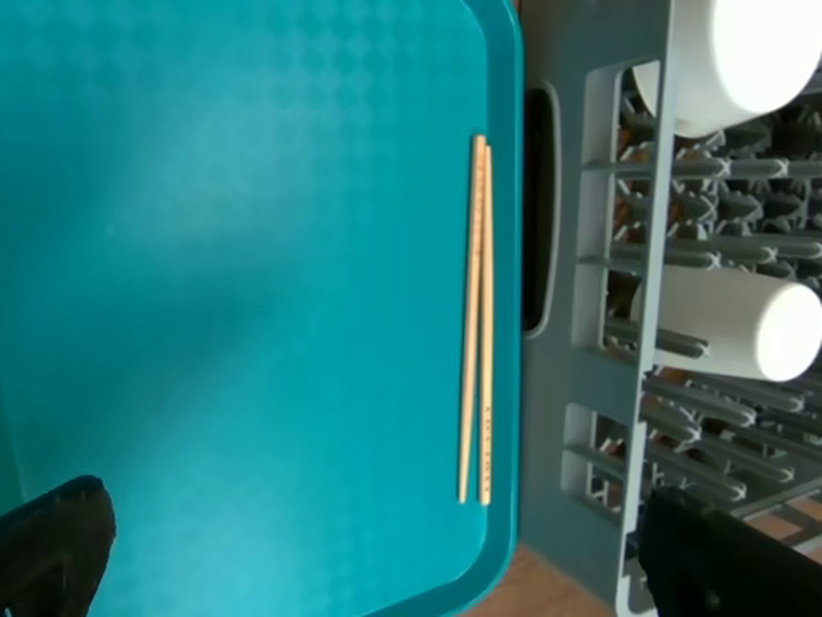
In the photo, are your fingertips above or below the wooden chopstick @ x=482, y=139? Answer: The fingertips appear below the wooden chopstick @ x=482, y=139 in the photo.
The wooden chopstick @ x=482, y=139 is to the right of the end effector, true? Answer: Yes
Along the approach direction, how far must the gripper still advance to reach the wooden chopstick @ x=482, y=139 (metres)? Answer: 0.28 m in the pointing direction.
